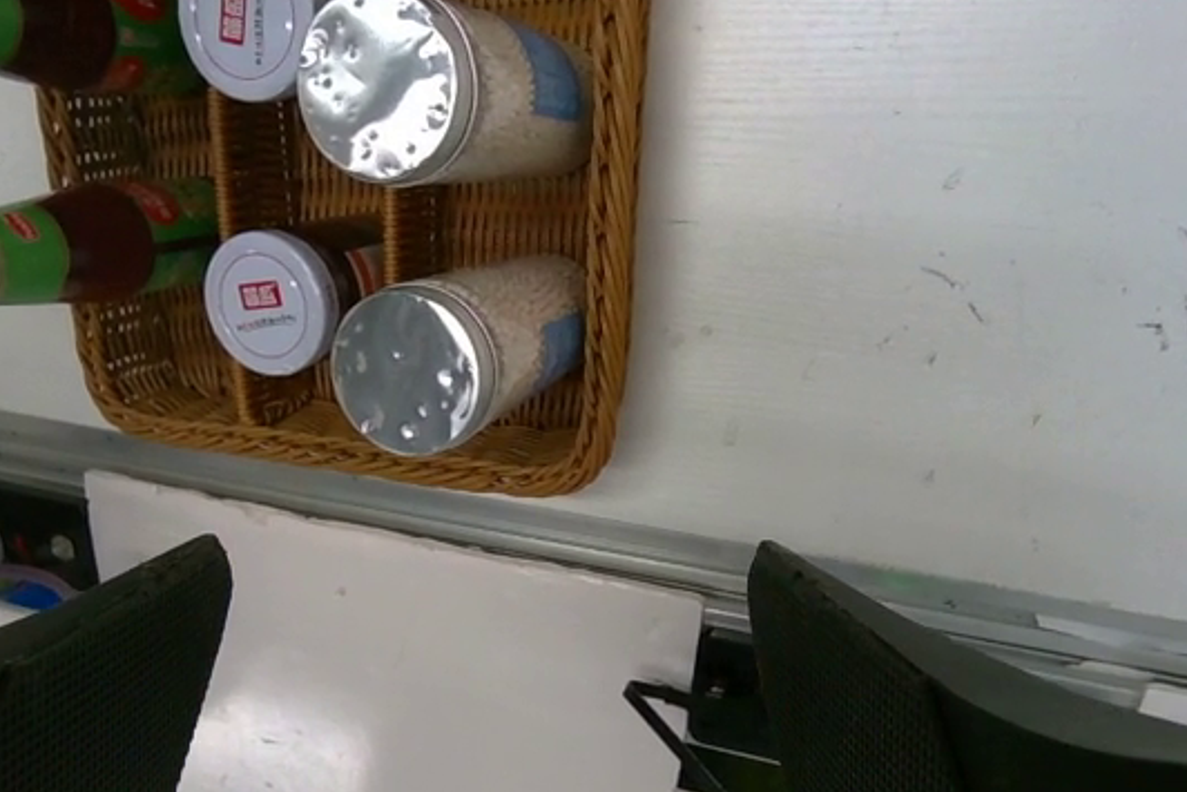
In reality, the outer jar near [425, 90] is 5 cm wide.
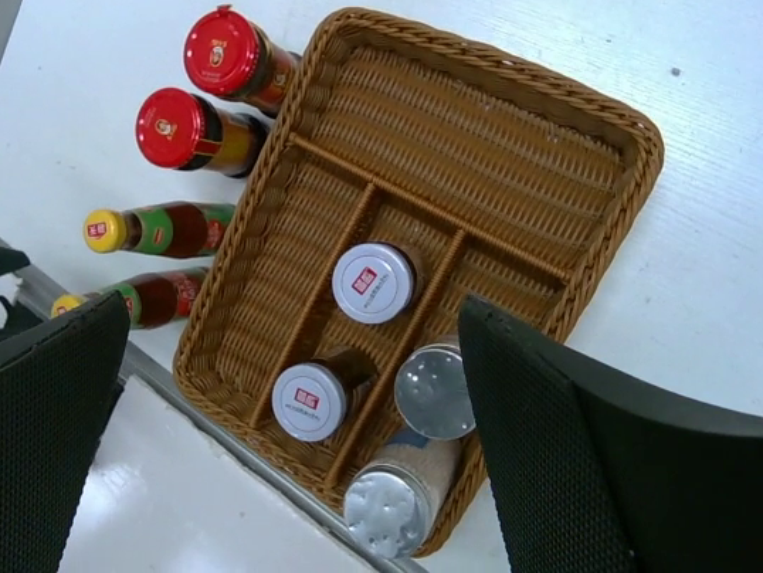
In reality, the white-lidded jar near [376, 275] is 7 cm wide.
